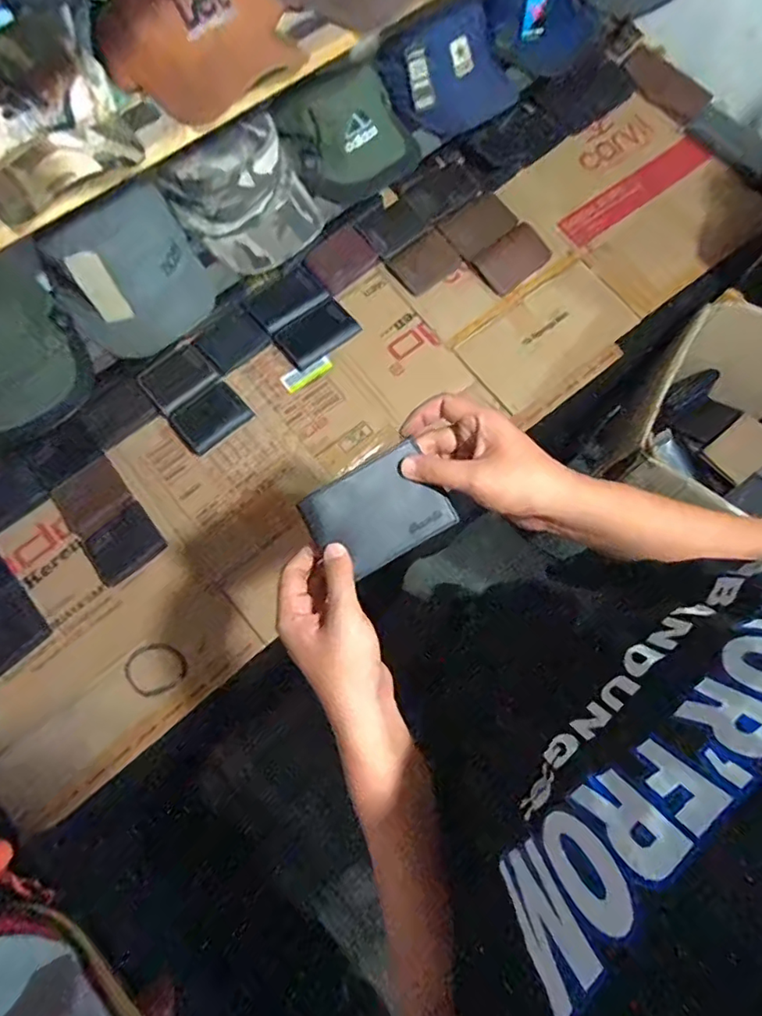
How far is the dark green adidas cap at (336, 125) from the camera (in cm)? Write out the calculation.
Edges: (311, 78), (377, 193)
True size ≈ 18.8 cm
Size in pixels = √((377 - 311)² + (193 - 78)²) = 133 px
Focal length ≈ 550 px
Distance = focal length · true size / size in pixels = 550 · 18.8 / 133 = 77.7 cm
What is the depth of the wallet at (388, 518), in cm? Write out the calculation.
Edges: (317, 547), (425, 484)
True size ≈ 10.4 cm
Size in pixels = √((425 - 317)² + (547 - 484)²) = 125 px
Distance = focal length · true size / size in pixels = 550 · 10.4 / 125 = 45.8 cm
